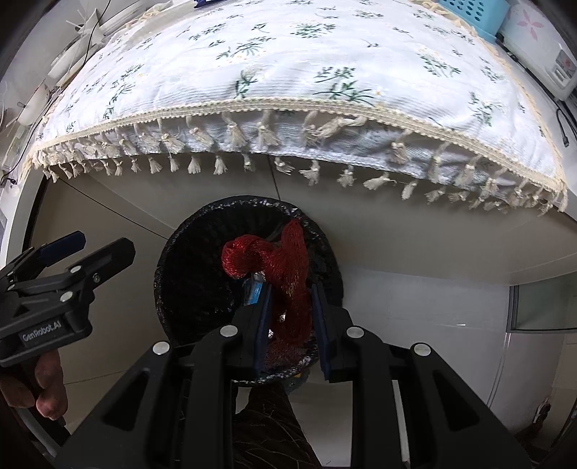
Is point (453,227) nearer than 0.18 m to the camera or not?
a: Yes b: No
b
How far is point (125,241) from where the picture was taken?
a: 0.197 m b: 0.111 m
b
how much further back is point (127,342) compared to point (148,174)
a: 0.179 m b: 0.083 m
a
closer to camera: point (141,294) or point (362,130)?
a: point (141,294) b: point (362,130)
b
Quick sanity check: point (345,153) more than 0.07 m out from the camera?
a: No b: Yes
b
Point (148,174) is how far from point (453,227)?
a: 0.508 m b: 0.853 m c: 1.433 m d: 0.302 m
a
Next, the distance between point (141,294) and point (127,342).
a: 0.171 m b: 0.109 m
a
